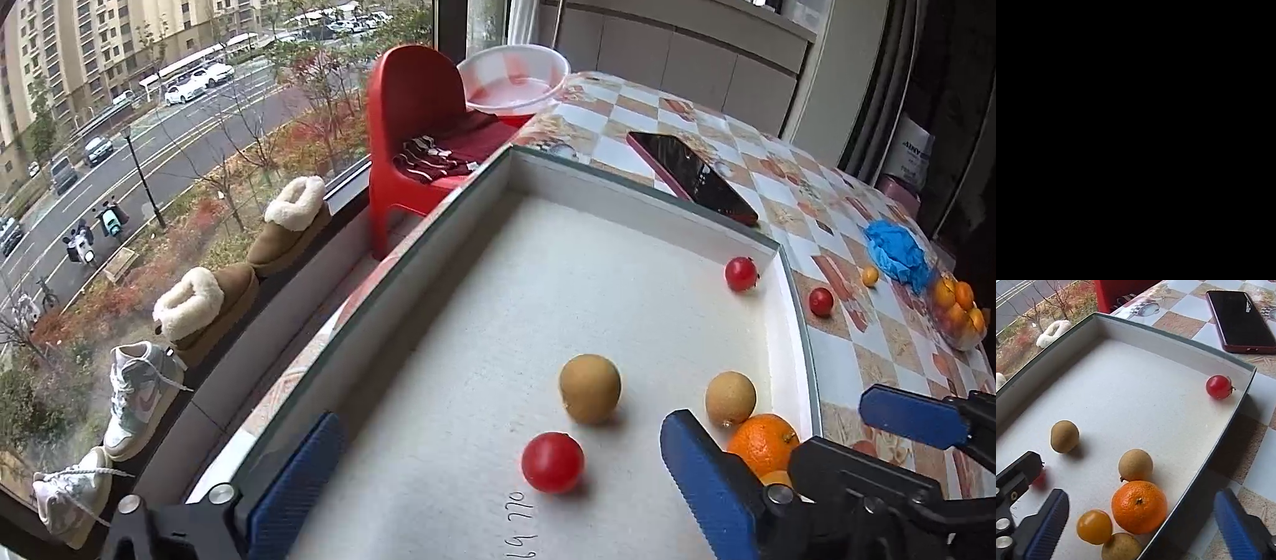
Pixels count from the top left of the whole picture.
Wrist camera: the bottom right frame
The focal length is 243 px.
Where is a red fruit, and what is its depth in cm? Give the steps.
Position in the image: (1219, 386)
Endpoints: (1213, 375), (1224, 399)
Span in the image = sqrt((1224 - 1213)**2 + (399 - 375)**2) = 26 px
Actual span ~ 2.3 cm
Distance = focal length * actual span / span in the image = 243 * 2.3 / 26 = 21.5 cm
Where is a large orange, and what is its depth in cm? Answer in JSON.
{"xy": [1139, 507], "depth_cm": 14.5}
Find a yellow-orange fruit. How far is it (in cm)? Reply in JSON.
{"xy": [1095, 527], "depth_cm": 13.9}
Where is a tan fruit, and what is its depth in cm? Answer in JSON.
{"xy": [1121, 551], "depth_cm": 13.7}
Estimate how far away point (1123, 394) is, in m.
0.238
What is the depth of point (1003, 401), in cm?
22.8
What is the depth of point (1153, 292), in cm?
35.9
